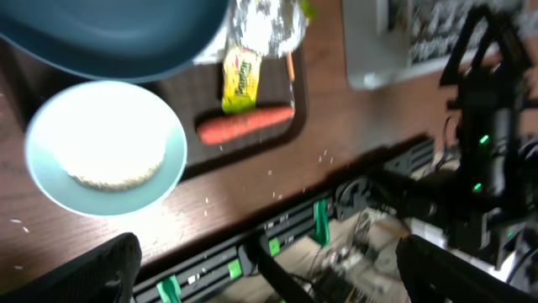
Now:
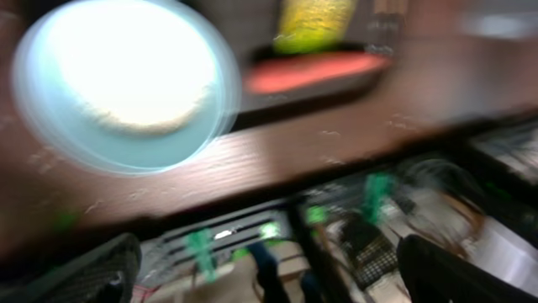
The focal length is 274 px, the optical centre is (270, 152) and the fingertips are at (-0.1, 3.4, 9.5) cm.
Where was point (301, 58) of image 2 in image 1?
[235, 116]
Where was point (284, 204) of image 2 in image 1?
[245, 239]
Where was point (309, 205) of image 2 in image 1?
[268, 238]
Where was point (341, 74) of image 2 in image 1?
[265, 125]
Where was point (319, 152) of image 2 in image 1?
[266, 190]
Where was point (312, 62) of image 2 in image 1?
[243, 118]
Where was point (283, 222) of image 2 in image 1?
[245, 258]
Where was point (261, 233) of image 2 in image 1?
[231, 271]
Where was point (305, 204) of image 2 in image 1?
[265, 236]
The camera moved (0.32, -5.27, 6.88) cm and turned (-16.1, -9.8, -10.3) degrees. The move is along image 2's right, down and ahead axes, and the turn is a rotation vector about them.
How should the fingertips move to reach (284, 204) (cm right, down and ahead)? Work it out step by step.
Match in image 1: (245, 239)
Lens distortion: small
With the camera's turn undone = (245, 239) rotated by (16.1, 9.8, 10.3) degrees = (284, 158)
Parallax in y = 158 - 204 = -46 px
Pixels from centre = 158 - 152 = 6 px
Depth = (focal length * move down - pixels from centre * move ahead) / parallax = (274 * (-5.27) - 6 * 6.88) / (-46) = (-1443.98 - 41.28) / (-46) = -1485.26 / (-46) = 32.3 cm
Right of the camera = (x - centre x) * depth / focal length = (284 - 270) * 32.3 / 274 = 1.7 cm
Down from the camera = (y - centre y) * depth / focal length = (204 - 152) * 32.3 / 274 = 6.1 cm
From the fingertips = (right, down, depth) - fingertips = (1.7, 6.1, 32.3) - (-0.1, 3.4, 9.5) = (1.8, 2.7, 22.8) cm
Between the fingers? no
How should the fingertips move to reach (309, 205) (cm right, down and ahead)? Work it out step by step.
Match in image 1: (268, 238)
Lens distortion: small
With the camera's turn undone = (268, 238) rotated by (16.1, 9.8, 10.3) degrees = (306, 161)
Parallax in y = 161 - 205 = -44 px
Pixels from centre = 161 - 152 = 9 px
Depth = (focal length * move down - pixels from centre * move ahead) / parallax = (274 * (-5.27) - 9 * 6.88) / (-44) = (-1443.98 - 61.92) / (-44) = -1505.9 / (-44) = 34.2 cm
Right of the camera = (x - centre x) * depth / focal length = (309 - 270) * 34.2 / 274 = 4.9 cm
Down from the camera = (y - centre y) * depth / focal length = (205 - 152) * 34.2 / 274 = 6.6 cm
From the fingertips = (right, down, depth) - fingertips = (4.9, 6.6, 34.2) - (-0.1, 3.4, 9.5) = (5.0, 3.2, 24.7) cm
Between the fingers? no
